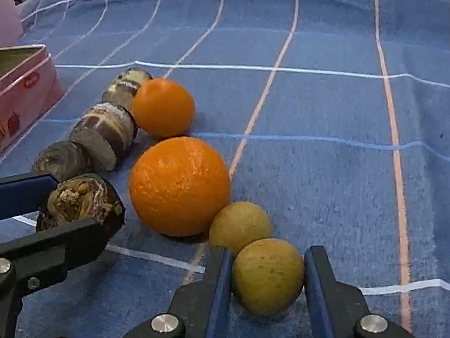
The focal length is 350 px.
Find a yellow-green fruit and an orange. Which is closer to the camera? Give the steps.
Yellow-green fruit: pixel (268, 270), depth ≈ 10.9 cm
Orange: pixel (179, 180), depth ≈ 14.0 cm
Depths: 10.9 < 14.0
Closer to the camera: yellow-green fruit
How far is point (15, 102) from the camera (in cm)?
21.9
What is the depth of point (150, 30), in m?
0.371
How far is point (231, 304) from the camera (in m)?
0.129
